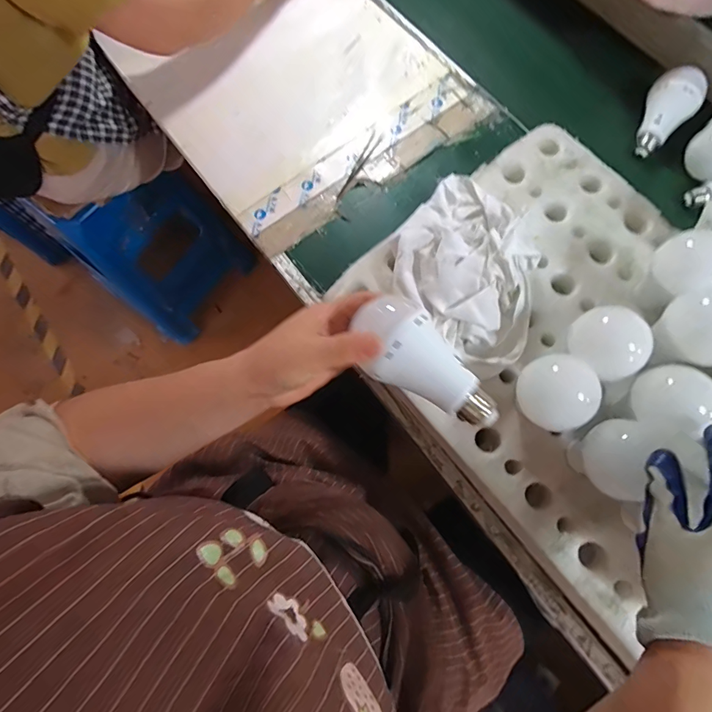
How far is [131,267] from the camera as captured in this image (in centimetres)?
114.5

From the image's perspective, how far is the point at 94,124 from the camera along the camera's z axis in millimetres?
678

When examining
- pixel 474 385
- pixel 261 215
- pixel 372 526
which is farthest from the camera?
pixel 261 215

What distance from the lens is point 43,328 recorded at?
1344 millimetres

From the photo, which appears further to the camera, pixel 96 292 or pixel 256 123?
pixel 96 292

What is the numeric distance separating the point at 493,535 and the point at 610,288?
1.004ft

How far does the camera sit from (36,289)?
1.35 m

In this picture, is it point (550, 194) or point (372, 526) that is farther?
point (550, 194)

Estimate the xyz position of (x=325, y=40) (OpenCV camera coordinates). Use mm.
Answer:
(-48, -505, 665)

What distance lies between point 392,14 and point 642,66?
0.47m

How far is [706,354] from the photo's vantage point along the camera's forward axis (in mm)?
353

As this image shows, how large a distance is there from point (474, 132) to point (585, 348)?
1.320ft

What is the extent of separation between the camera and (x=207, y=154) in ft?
1.97

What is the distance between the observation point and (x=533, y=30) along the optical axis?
0.79m

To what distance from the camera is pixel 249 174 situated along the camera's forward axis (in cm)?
59.6

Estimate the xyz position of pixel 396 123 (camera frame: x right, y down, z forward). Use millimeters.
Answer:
(60, -346, 618)

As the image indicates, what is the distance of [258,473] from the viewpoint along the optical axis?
0.43 m

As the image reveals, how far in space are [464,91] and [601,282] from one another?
0.38 meters

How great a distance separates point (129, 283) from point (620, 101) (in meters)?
1.26

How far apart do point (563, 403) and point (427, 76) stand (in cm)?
56.0

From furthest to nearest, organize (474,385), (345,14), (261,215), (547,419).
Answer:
1. (345,14)
2. (261,215)
3. (547,419)
4. (474,385)

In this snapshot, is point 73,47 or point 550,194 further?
point 73,47

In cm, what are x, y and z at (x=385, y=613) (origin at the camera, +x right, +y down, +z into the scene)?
(2.7, 23.1, 37.3)
